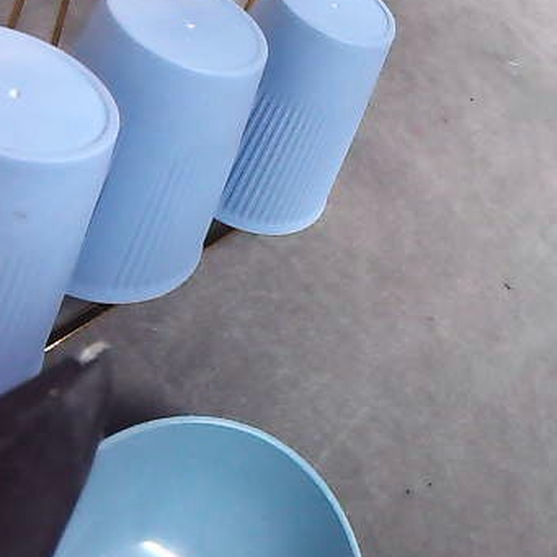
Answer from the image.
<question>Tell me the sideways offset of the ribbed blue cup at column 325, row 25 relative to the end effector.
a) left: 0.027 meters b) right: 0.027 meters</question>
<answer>a</answer>
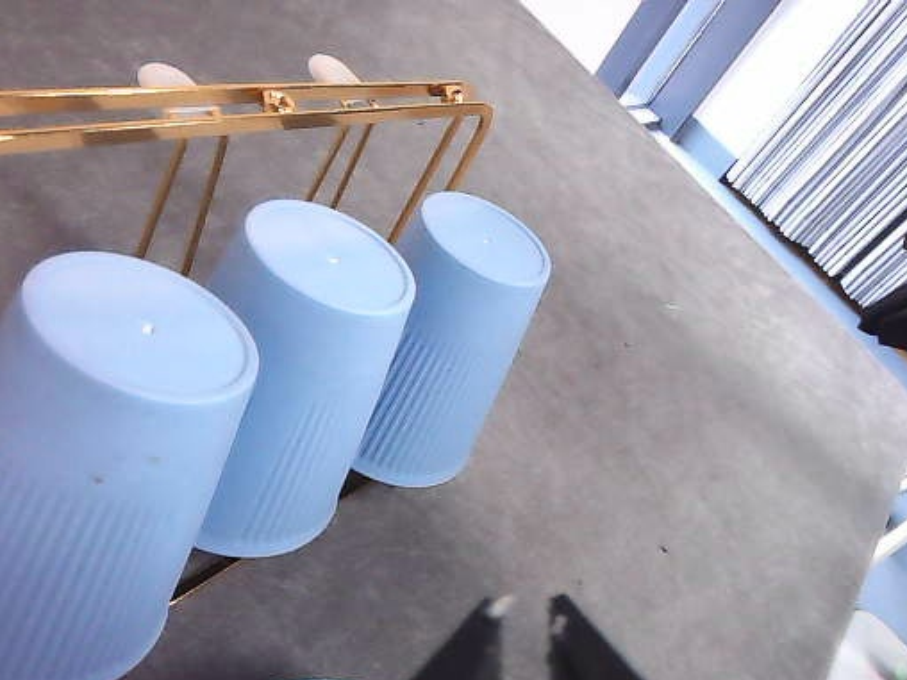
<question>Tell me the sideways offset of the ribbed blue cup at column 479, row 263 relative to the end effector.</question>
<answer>Left: 0.018 meters</answer>
